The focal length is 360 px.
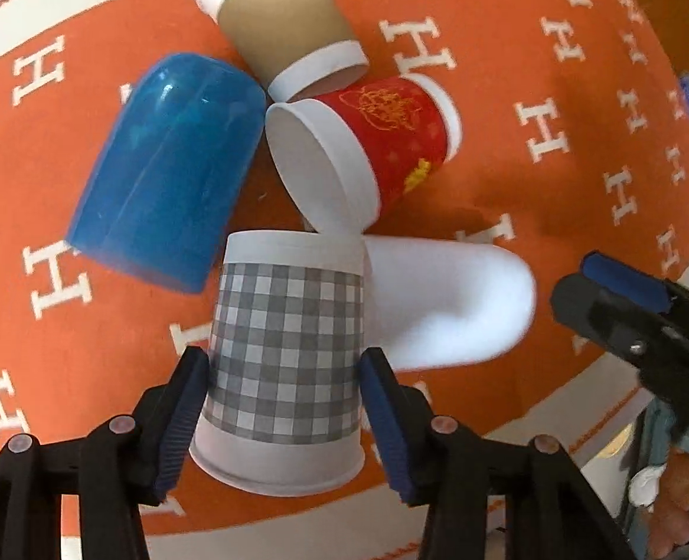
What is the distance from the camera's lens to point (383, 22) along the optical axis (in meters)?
0.20

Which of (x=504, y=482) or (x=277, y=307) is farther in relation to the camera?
(x=277, y=307)

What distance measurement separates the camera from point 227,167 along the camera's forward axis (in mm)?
149

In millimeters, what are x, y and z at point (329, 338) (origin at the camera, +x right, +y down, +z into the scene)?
(-5, 19, 114)

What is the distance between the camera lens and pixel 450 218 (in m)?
0.22

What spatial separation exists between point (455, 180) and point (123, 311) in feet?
0.71

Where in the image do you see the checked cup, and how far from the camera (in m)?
[286,359], 0.109 m

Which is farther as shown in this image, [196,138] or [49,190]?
[49,190]

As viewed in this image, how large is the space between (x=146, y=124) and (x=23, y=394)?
0.649 feet

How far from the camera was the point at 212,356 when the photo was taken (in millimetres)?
117

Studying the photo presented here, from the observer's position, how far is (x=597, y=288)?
10.7cm

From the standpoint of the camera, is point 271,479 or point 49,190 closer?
point 271,479

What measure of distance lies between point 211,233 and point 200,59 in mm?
82

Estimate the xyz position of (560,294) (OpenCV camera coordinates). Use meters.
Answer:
(0.079, 0.006, 0.115)

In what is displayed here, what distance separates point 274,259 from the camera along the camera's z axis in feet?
0.38

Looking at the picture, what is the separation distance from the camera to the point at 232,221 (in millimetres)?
191

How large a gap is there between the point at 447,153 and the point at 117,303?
0.642 feet

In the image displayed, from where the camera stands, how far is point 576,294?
111 millimetres
